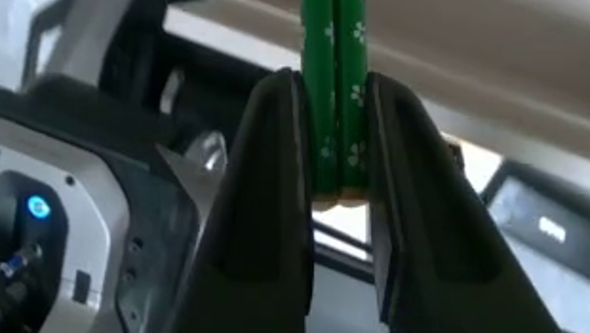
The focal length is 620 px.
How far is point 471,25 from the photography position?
1.849 feet

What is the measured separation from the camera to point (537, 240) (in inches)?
37.42

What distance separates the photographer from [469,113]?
1.384ft

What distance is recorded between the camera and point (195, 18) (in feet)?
1.435

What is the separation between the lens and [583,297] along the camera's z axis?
1.011 m

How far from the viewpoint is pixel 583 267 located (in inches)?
37.13

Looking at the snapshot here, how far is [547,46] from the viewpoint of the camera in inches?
21.78
